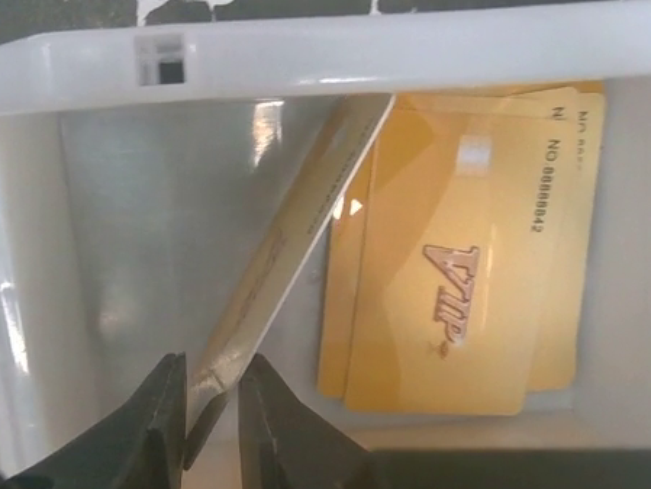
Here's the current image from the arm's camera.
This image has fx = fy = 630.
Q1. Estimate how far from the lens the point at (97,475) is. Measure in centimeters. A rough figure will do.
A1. Around 7cm

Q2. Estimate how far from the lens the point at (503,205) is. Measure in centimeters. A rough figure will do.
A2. Around 18cm

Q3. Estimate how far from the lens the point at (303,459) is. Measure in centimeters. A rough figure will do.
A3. Around 8cm

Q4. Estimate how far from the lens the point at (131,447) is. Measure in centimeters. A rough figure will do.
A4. Around 8cm

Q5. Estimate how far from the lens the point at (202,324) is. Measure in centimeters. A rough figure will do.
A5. Around 17cm

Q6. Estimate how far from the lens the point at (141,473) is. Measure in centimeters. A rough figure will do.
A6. Around 7cm

